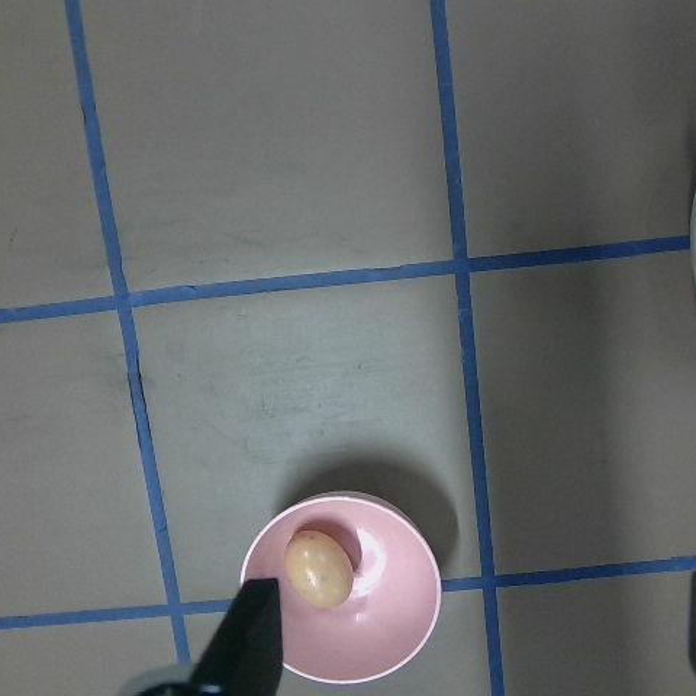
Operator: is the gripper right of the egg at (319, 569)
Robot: Yes.
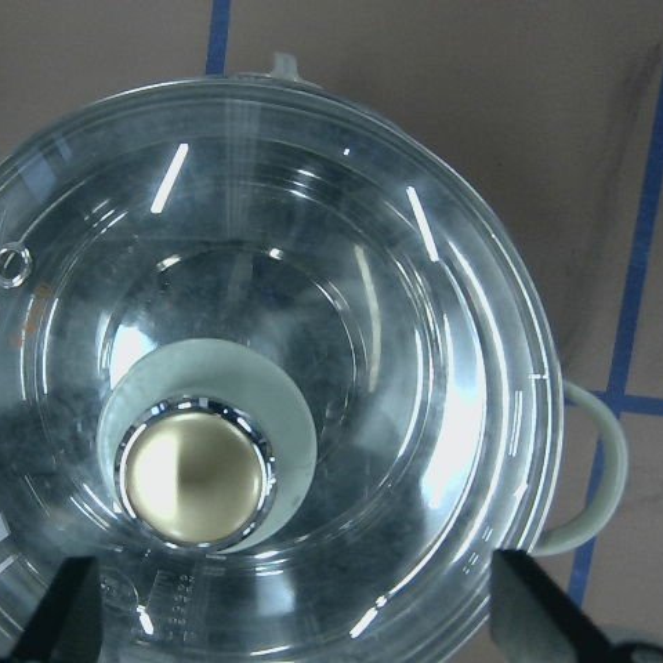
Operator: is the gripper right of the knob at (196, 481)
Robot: Yes.
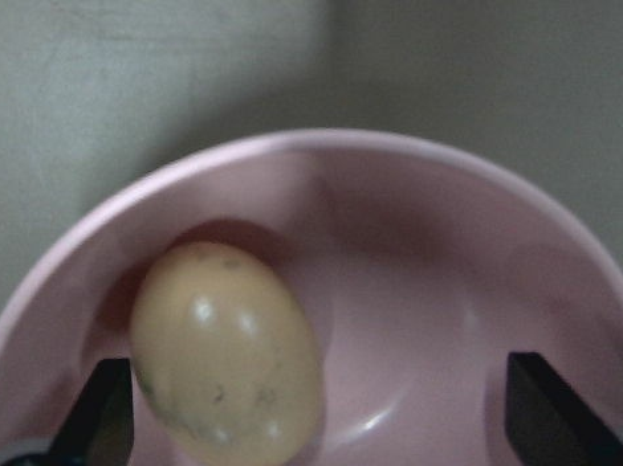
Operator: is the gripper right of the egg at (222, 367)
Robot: Yes.
